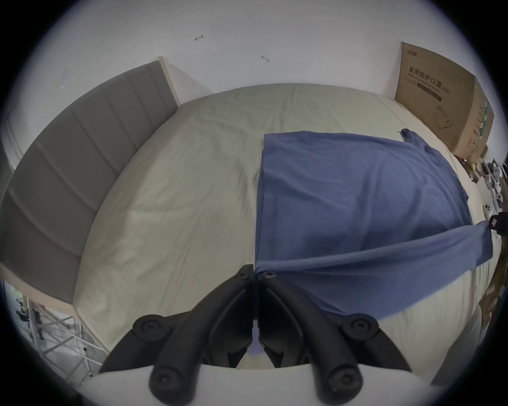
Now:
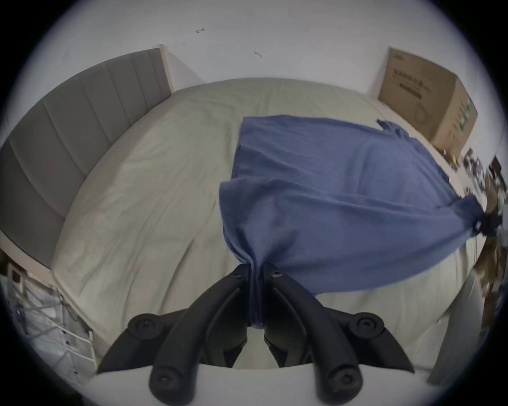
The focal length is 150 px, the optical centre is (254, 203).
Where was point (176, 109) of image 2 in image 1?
[182, 132]
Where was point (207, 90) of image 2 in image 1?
[215, 104]
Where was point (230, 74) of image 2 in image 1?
[238, 82]
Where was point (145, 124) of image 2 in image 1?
[151, 151]
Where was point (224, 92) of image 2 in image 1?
[233, 108]
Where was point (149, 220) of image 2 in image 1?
[168, 291]
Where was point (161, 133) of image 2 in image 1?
[167, 169]
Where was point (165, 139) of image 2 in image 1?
[171, 181]
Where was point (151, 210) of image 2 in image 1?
[169, 280]
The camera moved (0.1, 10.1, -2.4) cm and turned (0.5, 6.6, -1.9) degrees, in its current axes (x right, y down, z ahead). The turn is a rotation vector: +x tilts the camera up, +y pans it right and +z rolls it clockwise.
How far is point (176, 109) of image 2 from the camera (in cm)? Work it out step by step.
Match in image 1: (182, 132)
Lens distortion: too large to triangulate
Estimated depth ≈ 44.4 cm
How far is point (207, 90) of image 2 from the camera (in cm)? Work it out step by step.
Match in image 1: (215, 104)
Lens distortion: too large to triangulate
Estimated depth ≈ 56.9 cm
